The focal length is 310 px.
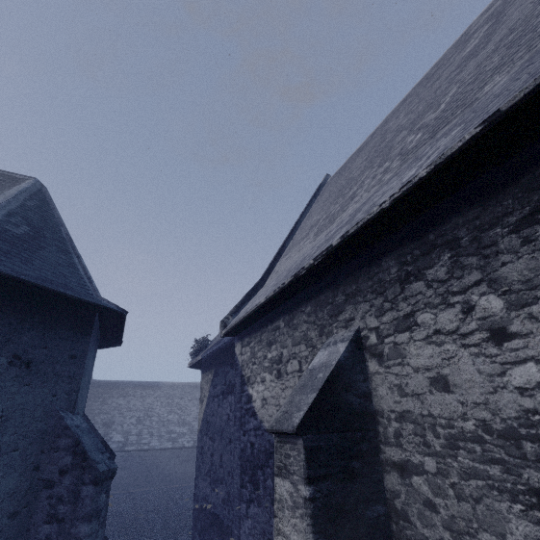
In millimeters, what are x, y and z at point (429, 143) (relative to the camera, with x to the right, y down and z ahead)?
(2086, -1655, 4071)

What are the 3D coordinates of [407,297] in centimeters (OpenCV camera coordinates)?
(150, 30, 343)

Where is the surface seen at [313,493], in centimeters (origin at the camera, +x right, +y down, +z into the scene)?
(41, 212, 299)

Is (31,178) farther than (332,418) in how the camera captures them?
Yes

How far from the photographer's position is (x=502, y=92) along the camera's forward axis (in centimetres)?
267

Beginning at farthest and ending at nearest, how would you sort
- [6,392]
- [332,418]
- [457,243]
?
[6,392]
[332,418]
[457,243]

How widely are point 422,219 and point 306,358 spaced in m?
2.77

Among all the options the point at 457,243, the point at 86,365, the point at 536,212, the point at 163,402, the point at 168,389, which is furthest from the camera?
the point at 168,389

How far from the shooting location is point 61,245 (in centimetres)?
780

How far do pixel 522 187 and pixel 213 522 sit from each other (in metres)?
11.3

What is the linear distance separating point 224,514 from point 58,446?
5.35 meters

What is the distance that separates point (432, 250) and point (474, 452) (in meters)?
1.81

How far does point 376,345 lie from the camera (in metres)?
3.73

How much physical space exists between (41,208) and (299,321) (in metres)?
7.98

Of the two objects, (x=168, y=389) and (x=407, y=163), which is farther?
(x=168, y=389)

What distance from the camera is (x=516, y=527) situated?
7.52ft

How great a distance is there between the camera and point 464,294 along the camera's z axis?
9.43 feet

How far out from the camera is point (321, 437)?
3237 mm

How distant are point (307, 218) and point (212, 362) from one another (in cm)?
664

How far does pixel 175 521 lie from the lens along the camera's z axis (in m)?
16.1

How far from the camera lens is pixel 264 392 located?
6.21 metres

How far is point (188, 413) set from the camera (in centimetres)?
3223

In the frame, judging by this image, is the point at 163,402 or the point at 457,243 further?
the point at 163,402
